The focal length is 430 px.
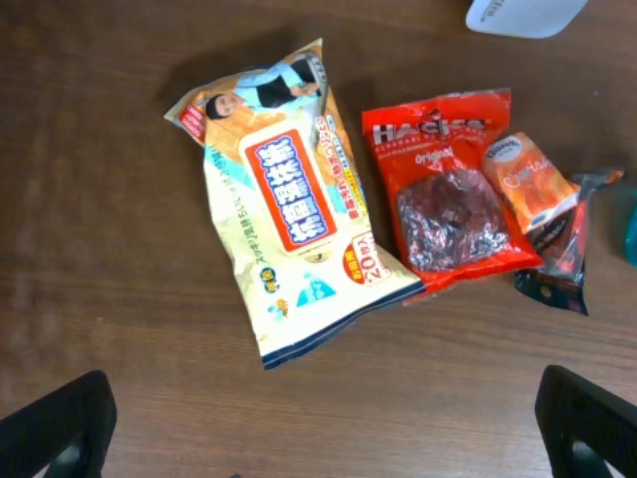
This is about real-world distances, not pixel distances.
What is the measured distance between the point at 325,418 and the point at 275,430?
4.1 centimetres

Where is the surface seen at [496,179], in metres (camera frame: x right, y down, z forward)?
(0.139, -0.046, 0.332)

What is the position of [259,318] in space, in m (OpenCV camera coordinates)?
(-0.045, 0.060, 0.331)

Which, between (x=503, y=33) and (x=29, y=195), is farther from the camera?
(x=503, y=33)

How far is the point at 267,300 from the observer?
32.9 cm

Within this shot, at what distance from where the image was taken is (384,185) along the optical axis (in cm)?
36.4

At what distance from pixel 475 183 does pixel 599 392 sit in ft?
0.850

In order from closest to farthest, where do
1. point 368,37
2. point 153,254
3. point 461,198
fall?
point 461,198 → point 153,254 → point 368,37

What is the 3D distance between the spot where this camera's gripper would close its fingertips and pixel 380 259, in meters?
0.238

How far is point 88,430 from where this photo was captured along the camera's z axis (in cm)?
8.6

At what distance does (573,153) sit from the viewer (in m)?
0.381

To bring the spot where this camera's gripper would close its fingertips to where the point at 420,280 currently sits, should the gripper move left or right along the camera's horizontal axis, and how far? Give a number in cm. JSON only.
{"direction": "right", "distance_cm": 7.8}

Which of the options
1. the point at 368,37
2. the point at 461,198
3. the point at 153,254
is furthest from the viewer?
the point at 368,37

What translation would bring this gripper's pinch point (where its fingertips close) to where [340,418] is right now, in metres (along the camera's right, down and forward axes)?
(0.017, 0.112, 0.253)

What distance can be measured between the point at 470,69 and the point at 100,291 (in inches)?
14.33

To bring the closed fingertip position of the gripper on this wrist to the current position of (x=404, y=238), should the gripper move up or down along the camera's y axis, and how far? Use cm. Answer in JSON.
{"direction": "up", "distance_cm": 3.4}

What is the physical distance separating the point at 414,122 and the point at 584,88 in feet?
0.597

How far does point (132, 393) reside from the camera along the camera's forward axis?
337 millimetres

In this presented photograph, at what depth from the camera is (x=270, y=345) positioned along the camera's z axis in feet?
1.096

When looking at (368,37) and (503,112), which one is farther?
(368,37)

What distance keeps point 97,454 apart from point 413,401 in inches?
11.99

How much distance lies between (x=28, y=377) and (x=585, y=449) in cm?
37.9

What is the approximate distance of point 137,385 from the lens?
0.338m

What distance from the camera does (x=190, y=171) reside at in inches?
13.96

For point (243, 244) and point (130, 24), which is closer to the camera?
point (243, 244)

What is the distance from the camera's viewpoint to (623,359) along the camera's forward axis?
370 millimetres

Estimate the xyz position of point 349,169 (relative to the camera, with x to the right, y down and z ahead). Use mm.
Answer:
(23, -52, 323)
